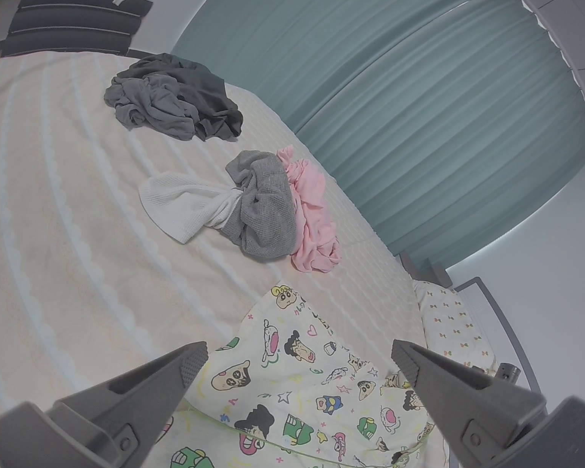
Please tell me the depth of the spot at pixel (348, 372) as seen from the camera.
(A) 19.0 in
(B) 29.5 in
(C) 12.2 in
(C)
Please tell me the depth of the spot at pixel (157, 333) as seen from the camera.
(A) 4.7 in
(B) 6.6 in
(B)
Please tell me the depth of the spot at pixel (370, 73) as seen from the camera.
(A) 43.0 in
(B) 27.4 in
(A)
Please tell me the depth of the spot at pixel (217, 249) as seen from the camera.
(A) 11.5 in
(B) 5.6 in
(A)
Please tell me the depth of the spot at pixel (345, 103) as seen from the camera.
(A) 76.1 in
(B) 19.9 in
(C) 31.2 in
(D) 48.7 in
(D)
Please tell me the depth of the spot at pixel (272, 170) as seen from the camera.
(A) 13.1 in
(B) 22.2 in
(A)
